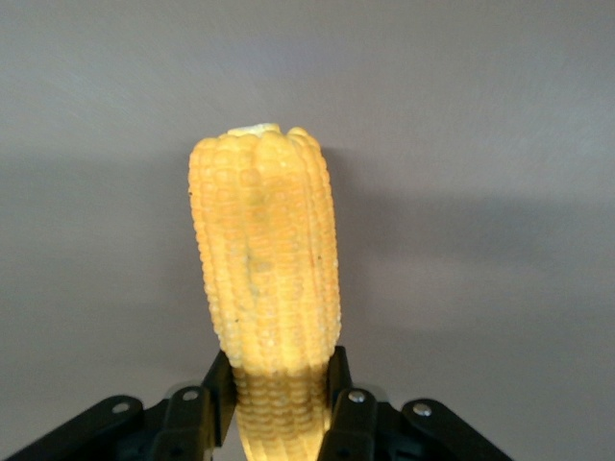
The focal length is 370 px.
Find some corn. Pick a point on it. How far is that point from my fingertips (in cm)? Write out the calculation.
Where the fingertips would meet: at (285, 367), depth ≈ 16.4 cm
Corn: at (261, 202), depth ≈ 12.0 cm
Forward = object depth - fingertip depth = 12.0 - 16.4 = -4.4 cm
Right of the fingertips ≈ -0.5 cm
Down from the fingertips ≈ -6.9 cm
Total distance = sqrt(forward^2 + right^2 + down^2) = sqrt((-4.4)^2 + (-0.5)^2 + (-6.9)^2) = 8.2 cm
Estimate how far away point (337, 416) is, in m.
0.106
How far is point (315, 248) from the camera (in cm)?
13.0
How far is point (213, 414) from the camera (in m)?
0.122
